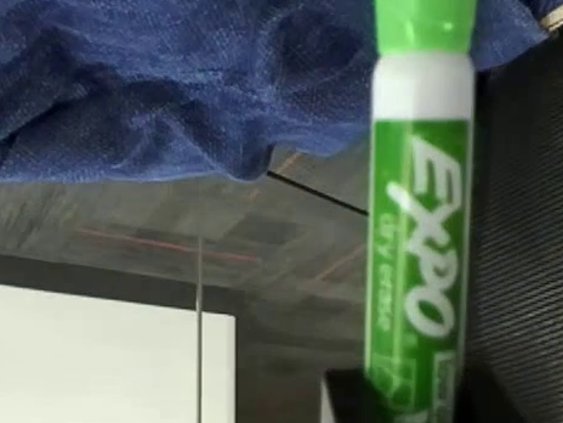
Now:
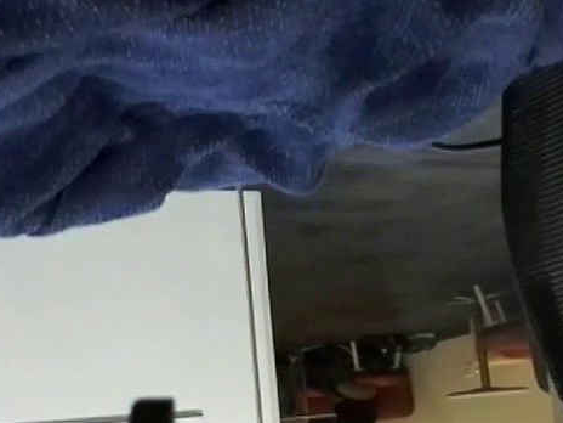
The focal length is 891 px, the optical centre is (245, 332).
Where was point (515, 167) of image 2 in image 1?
hidden
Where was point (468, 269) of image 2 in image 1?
hidden
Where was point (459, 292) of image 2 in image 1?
out of view
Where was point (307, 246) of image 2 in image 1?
[279, 381]
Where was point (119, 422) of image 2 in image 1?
out of view
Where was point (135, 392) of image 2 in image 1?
out of view
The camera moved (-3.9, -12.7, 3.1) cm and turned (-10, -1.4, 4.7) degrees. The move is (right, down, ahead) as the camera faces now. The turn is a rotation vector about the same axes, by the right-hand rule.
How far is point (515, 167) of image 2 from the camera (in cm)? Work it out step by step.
Match in image 1: hidden, so can't triangulate
Estimated depth ≈ 104.1 cm
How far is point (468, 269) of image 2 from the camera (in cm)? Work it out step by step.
Match in image 1: hidden, so can't triangulate
Estimated depth ≈ 510.3 cm
